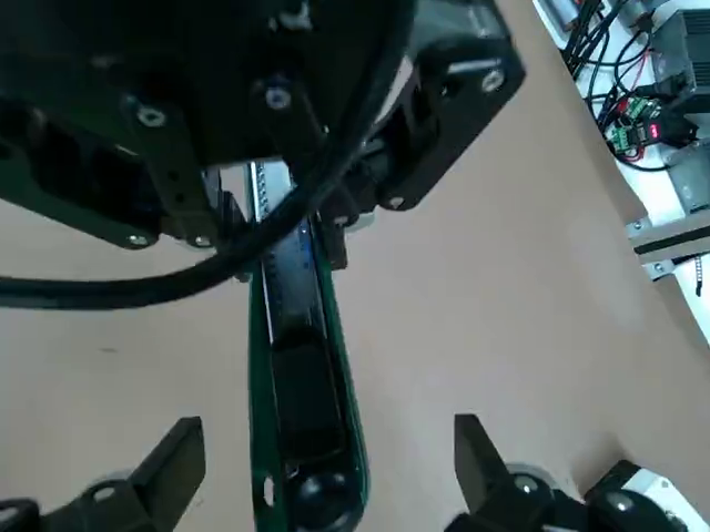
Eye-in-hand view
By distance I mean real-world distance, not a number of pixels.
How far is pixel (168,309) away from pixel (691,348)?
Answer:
0.650 m
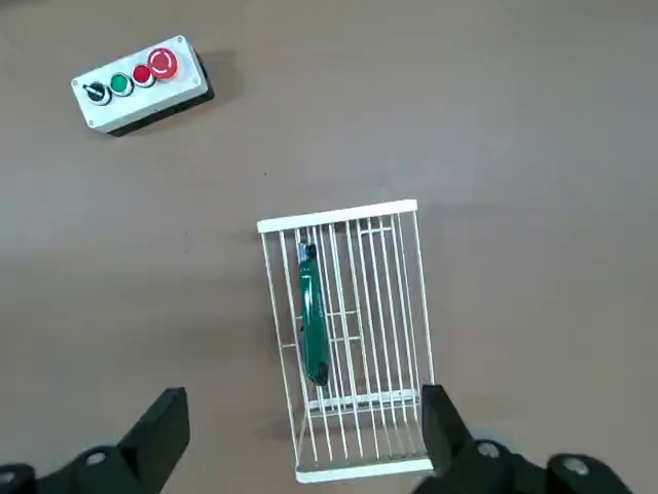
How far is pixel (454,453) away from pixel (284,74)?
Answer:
0.588 m
